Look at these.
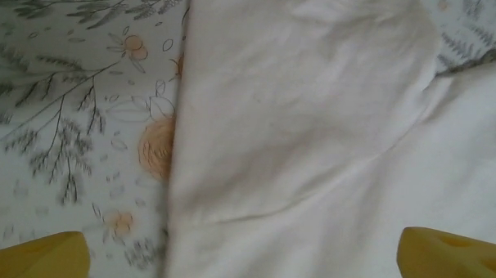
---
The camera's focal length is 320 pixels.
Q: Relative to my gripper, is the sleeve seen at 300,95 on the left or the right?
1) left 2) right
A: 2
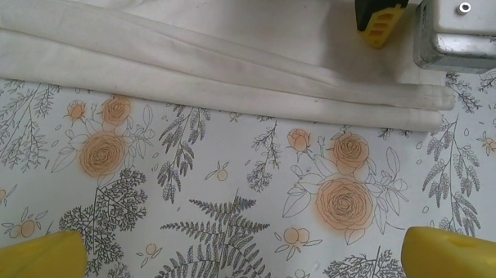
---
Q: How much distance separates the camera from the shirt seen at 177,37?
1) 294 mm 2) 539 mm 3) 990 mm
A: 1
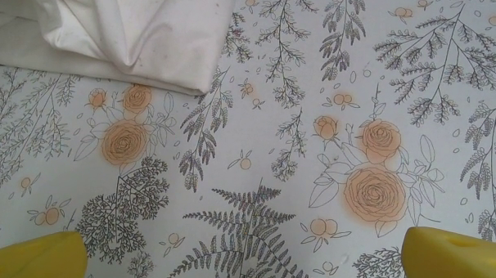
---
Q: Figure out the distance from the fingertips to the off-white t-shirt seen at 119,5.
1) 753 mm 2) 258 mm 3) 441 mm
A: 2
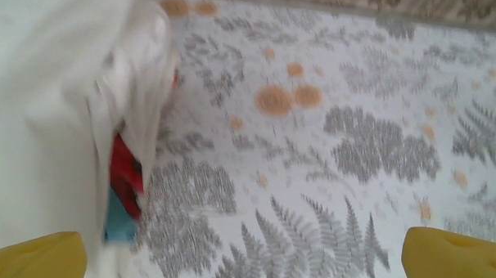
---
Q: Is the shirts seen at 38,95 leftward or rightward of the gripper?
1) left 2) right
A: 1
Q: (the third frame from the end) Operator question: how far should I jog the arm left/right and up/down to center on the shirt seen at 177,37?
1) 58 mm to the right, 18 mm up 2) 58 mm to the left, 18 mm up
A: 2
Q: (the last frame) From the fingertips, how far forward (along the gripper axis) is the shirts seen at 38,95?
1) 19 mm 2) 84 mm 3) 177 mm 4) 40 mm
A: 2
